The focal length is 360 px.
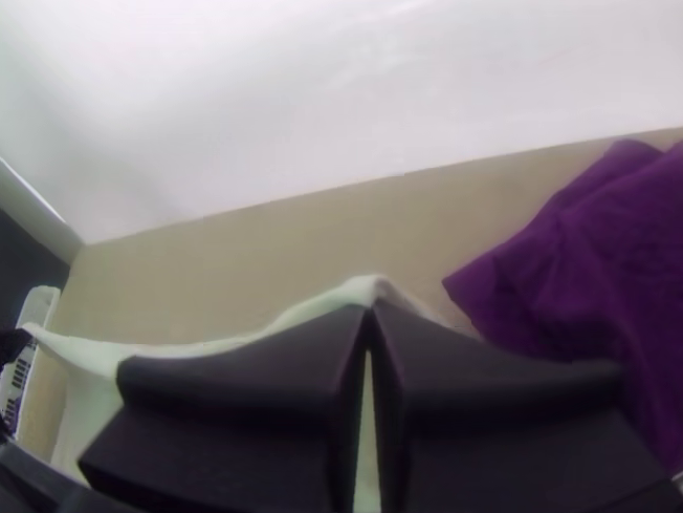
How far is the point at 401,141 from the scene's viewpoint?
0.464 meters

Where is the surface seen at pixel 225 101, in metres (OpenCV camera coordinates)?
(-0.167, -0.213, 0.455)

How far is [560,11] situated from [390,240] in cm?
31.6

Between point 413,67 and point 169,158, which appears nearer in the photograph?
point 413,67

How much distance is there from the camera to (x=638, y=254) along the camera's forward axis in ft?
0.475

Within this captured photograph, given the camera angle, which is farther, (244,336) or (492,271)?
(244,336)

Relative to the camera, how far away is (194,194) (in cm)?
65.8

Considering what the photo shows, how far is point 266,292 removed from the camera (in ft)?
1.216

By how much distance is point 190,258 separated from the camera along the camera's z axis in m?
0.467

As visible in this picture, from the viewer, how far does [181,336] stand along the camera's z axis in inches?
15.51

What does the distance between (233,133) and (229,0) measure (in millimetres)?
212

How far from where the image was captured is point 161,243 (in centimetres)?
52.3

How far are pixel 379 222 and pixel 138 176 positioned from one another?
558mm

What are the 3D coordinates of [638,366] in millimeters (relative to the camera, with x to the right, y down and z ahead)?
(133, 56, 117)

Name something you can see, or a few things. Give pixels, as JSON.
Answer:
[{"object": "shirt", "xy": [92, 354]}]

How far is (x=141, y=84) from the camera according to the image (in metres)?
0.444

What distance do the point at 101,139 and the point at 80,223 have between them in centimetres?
49.9

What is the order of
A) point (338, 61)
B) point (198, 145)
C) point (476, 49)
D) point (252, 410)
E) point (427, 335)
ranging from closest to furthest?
1. point (252, 410)
2. point (427, 335)
3. point (476, 49)
4. point (338, 61)
5. point (198, 145)
